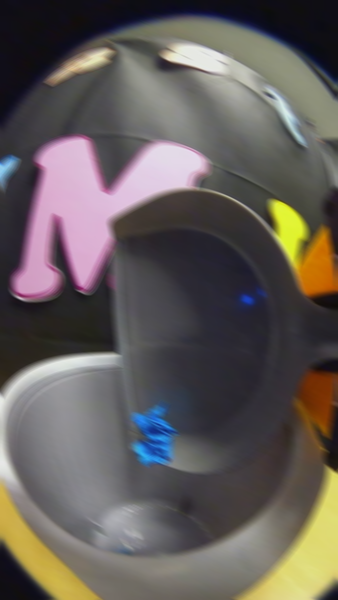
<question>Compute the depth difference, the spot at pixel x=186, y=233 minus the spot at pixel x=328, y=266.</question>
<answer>8.7 cm</answer>
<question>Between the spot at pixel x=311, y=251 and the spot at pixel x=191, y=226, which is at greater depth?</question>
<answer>the spot at pixel x=191, y=226</answer>
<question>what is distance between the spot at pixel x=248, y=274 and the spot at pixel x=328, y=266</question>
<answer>7.1 cm</answer>
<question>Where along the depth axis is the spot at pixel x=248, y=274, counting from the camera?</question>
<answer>13.6 cm</answer>
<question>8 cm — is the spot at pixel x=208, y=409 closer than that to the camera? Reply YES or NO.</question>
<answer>NO</answer>
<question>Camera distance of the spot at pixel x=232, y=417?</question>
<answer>13.1 cm</answer>
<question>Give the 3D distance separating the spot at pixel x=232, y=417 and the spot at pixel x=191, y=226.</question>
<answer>14.7 cm</answer>
